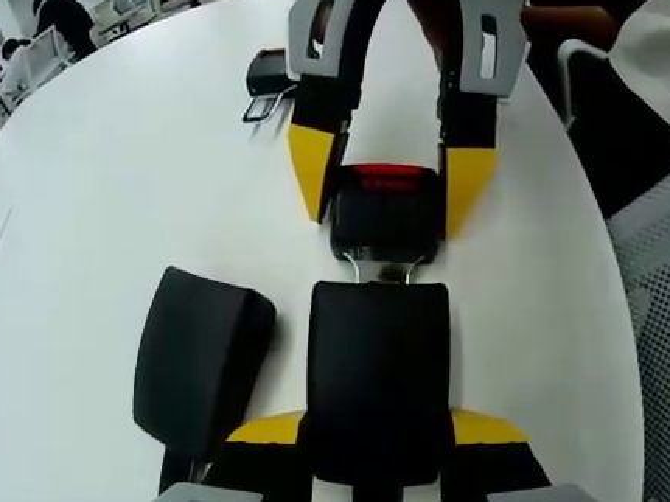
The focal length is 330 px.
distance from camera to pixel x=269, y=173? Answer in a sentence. Pixel x=269, y=173 appears at a camera distance of 0.193 metres.
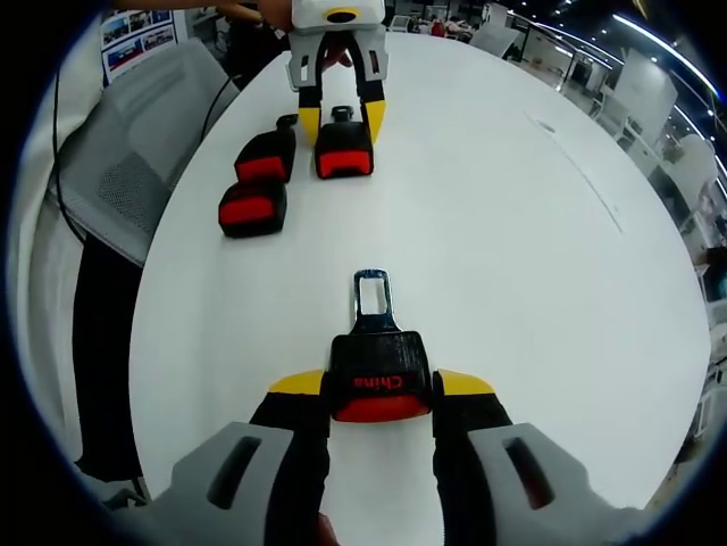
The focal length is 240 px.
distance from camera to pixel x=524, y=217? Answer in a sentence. Pixel x=524, y=217 appears at a camera distance of 0.207 metres.
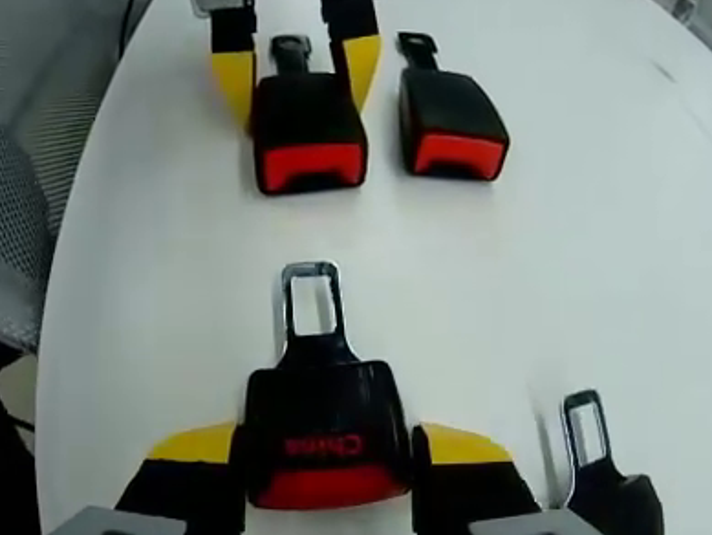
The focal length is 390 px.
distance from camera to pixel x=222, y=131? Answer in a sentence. Pixel x=222, y=131 appears at a camera distance of 0.206 metres.
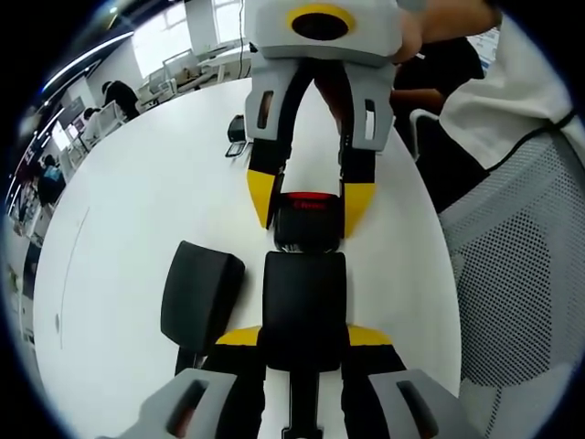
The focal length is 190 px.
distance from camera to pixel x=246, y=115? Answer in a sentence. Pixel x=246, y=115 appears at a camera distance of 0.114 metres.
